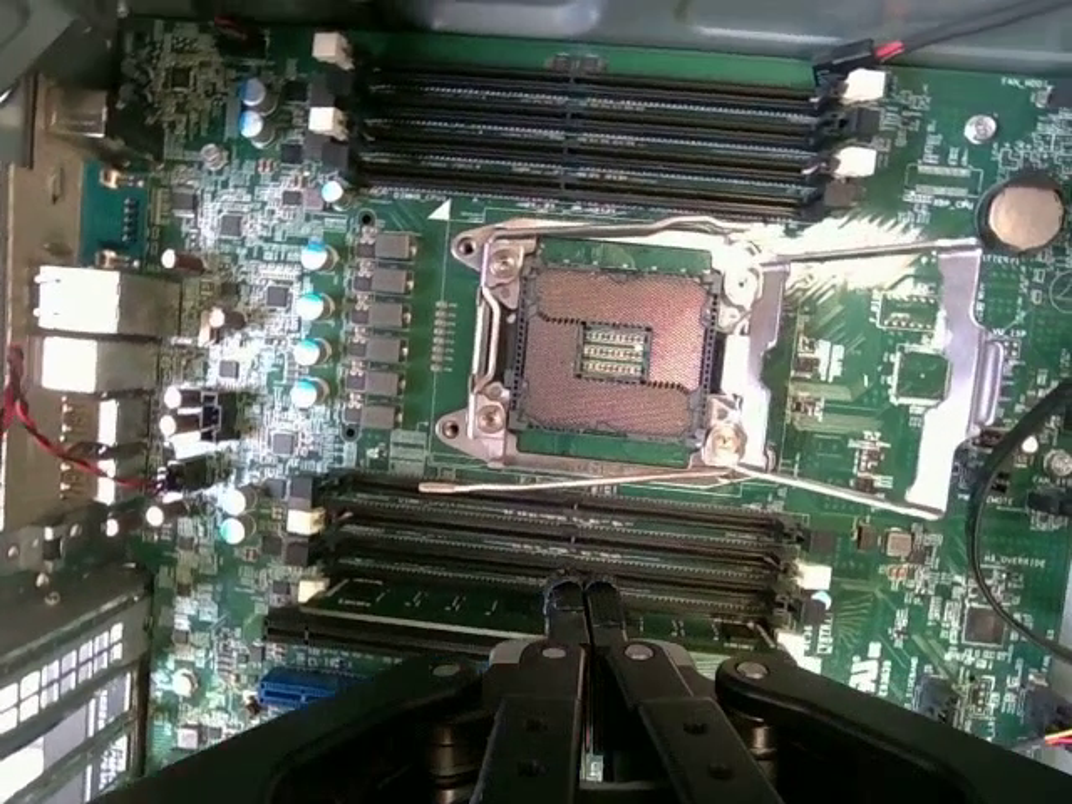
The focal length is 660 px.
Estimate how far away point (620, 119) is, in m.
0.19
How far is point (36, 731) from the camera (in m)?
0.17
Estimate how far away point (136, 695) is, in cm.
21.4
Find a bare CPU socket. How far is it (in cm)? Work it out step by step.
Location: (610, 352)
Edge pixels: (475, 333), (762, 360)
Size in pixels = √((762 − 475)² + (360 − 333)²) = 288 px
Physical size ≈ 8.4 cm
Distance = focal length × physical size ÷ size in pixels = 660 × 8.4 ÷ 288 = 19.2 cm
